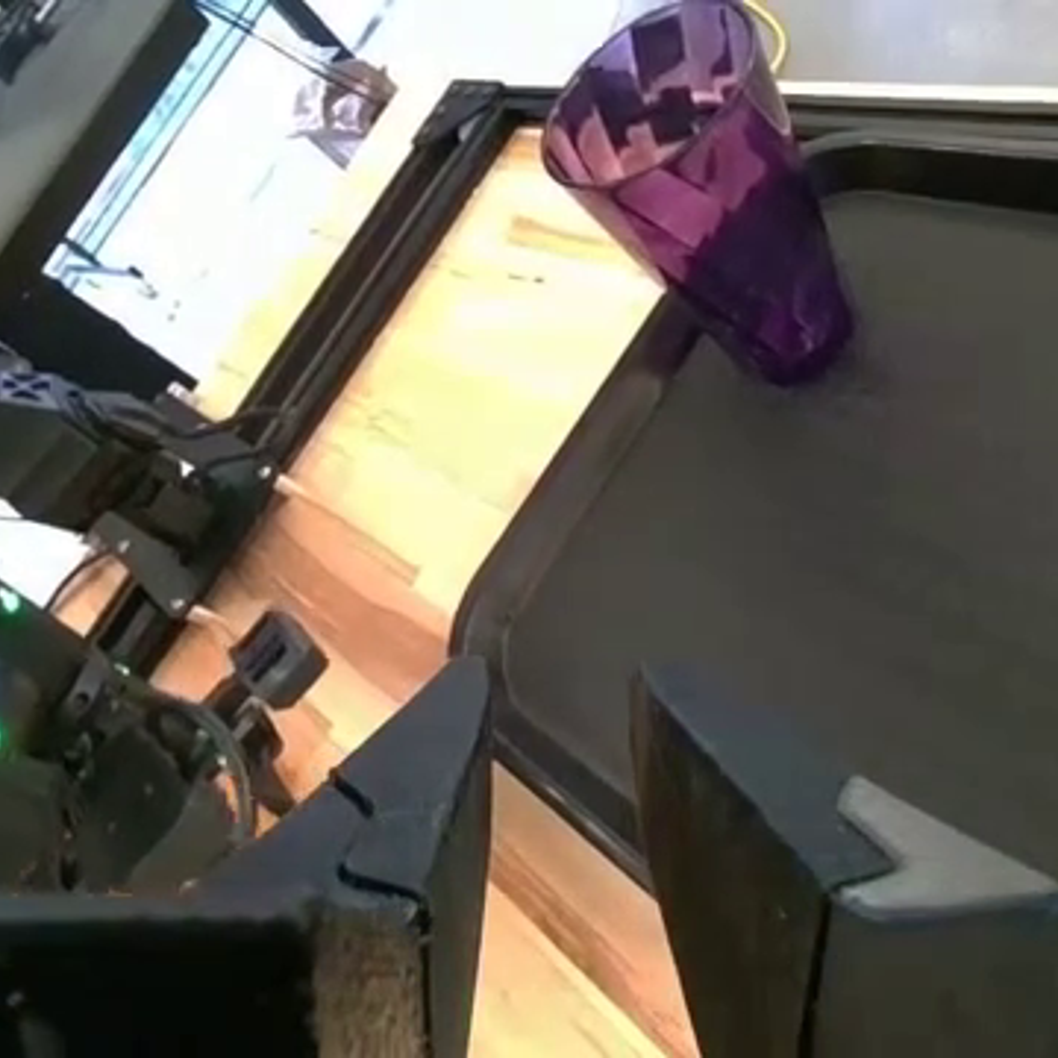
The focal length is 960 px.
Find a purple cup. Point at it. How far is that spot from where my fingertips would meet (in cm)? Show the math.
Where the fingertips would meet: pixel (572, 693), depth: about 10.9 cm
Purple cup: pixel (633, 113), depth: about 39.8 cm
Forward = object depth - fingertip depth = 39.8 - 10.9 = 28.9 cm
Right of the fingertips: about 5.4 cm
Down from the fingertips: about -19.4 cm
Distance = sqrt(forward^2 + right^2 + down^2) = sqrt(28.9^2 + 5.4^2 + (-19.4)^2) = 35.2 cm
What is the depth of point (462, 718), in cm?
8.5
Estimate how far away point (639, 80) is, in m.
0.390
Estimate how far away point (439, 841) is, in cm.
6.4
